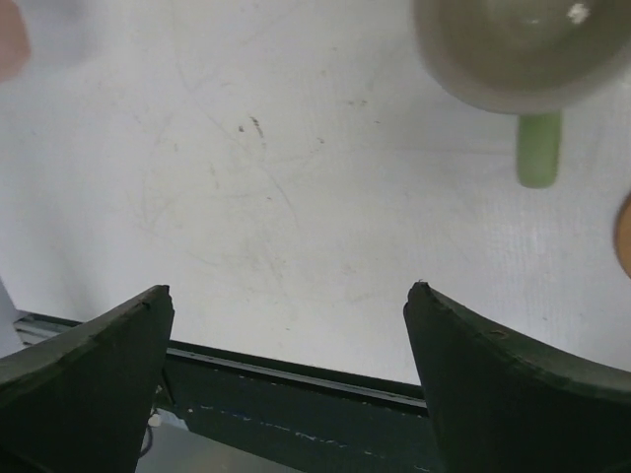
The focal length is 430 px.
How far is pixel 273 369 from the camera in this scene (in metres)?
0.452

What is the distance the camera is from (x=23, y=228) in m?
0.582

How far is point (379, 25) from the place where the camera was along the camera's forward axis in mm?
263

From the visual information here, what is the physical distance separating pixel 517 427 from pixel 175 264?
418mm

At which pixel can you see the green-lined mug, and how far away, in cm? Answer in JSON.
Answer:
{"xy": [535, 50], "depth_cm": 22.9}

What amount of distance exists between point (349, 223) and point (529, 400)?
26.0 cm

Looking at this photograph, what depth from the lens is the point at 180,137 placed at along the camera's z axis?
1.229 feet

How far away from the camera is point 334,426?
1.440 ft

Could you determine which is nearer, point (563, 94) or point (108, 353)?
point (108, 353)

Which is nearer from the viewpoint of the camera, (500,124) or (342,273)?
(500,124)

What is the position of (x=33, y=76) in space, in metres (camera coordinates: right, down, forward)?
(-0.302, -0.172, 0.437)

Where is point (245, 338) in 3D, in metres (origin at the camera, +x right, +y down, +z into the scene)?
(-0.075, 0.108, 0.447)

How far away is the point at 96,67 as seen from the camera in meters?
0.388

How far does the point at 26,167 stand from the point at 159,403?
36.3 centimetres

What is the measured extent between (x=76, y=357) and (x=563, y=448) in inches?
3.37

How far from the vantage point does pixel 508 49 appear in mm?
231

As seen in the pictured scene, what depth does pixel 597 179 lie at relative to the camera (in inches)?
9.64

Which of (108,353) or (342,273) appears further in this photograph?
(342,273)
